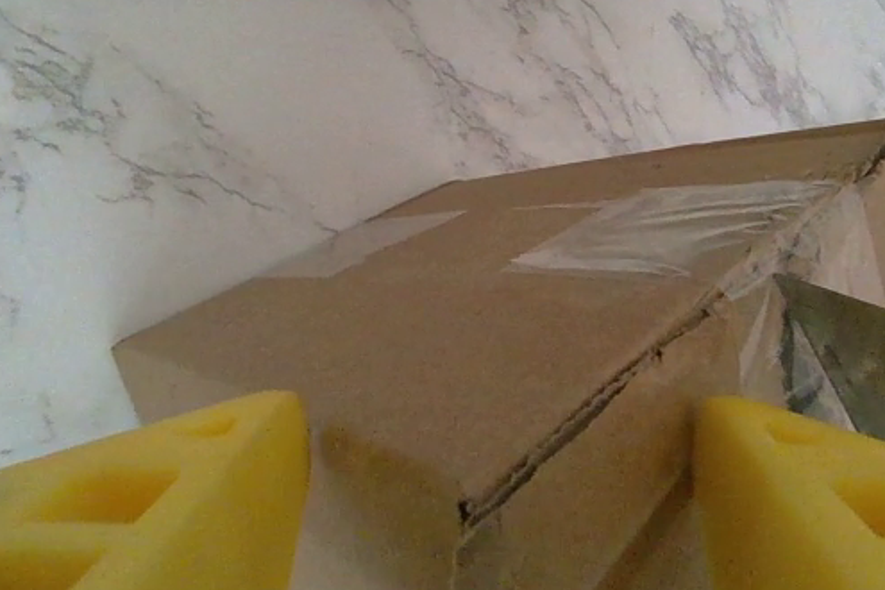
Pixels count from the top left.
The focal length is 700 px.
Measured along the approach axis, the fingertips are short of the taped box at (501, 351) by 0.3 inches.
